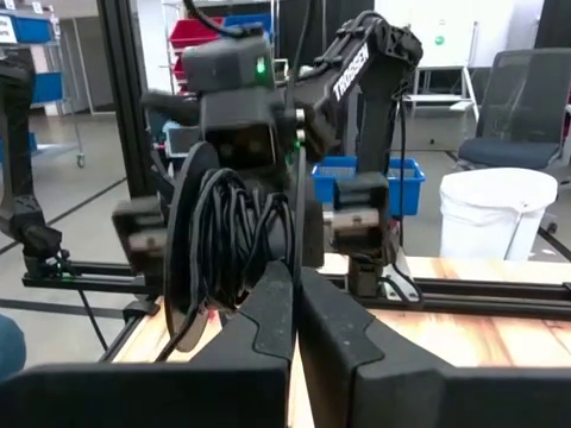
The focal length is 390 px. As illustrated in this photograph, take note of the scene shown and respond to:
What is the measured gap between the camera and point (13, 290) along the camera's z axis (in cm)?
201.5

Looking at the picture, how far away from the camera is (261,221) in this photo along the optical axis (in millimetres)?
127

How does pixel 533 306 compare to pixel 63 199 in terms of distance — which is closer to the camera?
pixel 533 306

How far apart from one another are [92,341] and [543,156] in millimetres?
2571

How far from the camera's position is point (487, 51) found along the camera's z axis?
13.366 ft

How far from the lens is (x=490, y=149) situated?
7.960ft

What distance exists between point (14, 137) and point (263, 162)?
0.57 metres

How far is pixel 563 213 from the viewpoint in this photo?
2868 mm

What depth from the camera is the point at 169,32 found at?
388.0cm

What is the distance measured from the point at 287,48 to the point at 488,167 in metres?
2.21

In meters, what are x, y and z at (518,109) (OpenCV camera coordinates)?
(1.531, -0.688, 2.645)

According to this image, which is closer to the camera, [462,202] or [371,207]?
[371,207]

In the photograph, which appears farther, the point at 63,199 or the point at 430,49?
the point at 430,49

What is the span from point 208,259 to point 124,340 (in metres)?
0.52

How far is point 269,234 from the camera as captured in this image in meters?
0.13

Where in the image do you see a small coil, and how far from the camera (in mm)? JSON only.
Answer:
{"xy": [226, 232], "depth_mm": 126}

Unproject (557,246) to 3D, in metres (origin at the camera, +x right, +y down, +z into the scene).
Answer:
(1.616, 0.196, 2.400)

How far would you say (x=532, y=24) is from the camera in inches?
147.98
